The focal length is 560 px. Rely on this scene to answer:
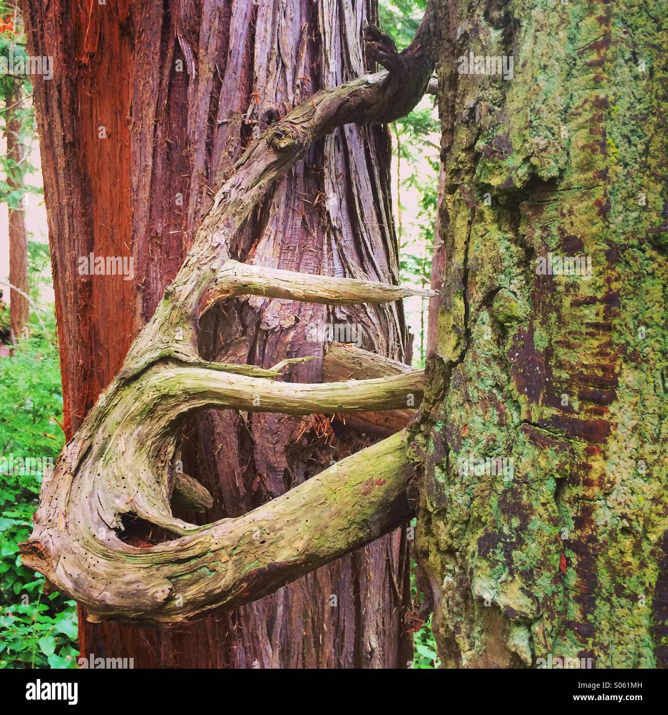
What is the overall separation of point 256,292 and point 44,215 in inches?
446

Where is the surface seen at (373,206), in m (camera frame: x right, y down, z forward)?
(0.20, -0.78, 2.88)

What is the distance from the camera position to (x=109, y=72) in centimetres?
276

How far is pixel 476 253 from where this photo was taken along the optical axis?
1334 millimetres

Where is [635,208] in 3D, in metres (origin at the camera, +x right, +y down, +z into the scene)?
(0.61, -0.30, 1.13)

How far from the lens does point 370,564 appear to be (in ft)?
8.79

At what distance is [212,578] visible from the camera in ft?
4.62

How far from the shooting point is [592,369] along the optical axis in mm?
1157

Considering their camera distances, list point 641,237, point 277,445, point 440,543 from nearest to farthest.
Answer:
point 641,237 → point 440,543 → point 277,445

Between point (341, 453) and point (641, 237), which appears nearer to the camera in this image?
point (641, 237)

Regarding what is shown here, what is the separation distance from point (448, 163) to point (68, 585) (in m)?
1.49

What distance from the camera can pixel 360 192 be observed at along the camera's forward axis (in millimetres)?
2812

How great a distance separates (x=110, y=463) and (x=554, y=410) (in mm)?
1297

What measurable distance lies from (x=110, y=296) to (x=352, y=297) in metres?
1.35

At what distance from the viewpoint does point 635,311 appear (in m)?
1.14

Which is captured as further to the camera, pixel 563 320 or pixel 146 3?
pixel 146 3

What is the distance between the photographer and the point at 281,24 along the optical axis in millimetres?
2635

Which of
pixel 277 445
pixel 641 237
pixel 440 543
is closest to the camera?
pixel 641 237

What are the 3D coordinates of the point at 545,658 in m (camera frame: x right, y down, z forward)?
(0.43, 0.61, 1.14)

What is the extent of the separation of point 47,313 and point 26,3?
821 cm

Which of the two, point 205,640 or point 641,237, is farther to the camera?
point 205,640

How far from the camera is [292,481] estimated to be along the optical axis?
2.50 metres

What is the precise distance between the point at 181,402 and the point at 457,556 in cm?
99
